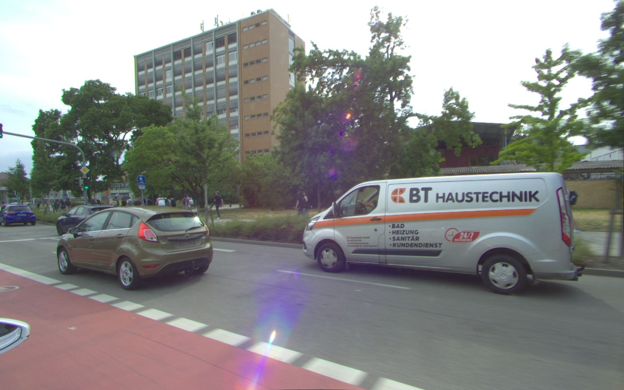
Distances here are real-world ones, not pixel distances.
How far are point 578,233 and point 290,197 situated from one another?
83.3 ft

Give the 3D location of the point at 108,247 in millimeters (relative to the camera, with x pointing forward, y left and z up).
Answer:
(5901, 3781, -833)

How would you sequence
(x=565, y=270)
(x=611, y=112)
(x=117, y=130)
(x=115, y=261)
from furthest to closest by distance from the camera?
(x=117, y=130) > (x=611, y=112) > (x=115, y=261) > (x=565, y=270)

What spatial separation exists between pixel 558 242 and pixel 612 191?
2505cm

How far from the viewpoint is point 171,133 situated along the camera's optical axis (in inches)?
963

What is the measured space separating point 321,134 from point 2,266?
13424 mm

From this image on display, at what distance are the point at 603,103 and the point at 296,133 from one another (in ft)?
45.0

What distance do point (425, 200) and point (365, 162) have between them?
1318 centimetres

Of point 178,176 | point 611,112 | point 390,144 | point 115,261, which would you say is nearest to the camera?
point 115,261

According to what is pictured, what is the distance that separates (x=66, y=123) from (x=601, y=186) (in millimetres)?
64060

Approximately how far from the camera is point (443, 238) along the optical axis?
5.75 meters

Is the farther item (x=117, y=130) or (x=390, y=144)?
(x=117, y=130)

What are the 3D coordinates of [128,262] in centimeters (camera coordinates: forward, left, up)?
(561, 322, -105)

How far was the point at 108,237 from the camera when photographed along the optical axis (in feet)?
19.5

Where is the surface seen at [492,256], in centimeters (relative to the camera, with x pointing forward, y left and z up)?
(531, -299, -88)

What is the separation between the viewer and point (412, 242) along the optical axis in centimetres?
601

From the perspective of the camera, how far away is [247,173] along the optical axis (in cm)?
2577

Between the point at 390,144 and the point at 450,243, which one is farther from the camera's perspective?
the point at 390,144

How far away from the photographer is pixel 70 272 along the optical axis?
683 cm

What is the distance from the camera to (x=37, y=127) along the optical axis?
51.5m

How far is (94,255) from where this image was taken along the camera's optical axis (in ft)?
20.2

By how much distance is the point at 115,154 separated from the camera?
160 feet
